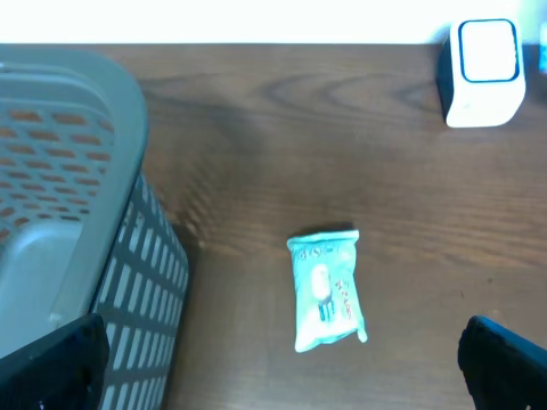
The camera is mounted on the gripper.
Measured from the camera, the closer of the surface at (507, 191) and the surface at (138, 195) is the surface at (138, 195).
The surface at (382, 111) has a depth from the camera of 52.9 cm.
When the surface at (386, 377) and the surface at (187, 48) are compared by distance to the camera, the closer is the surface at (386, 377).
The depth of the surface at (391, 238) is 45.3 cm.
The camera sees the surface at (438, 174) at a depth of 48.3 cm.
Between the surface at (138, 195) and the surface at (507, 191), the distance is 44.6 cm.
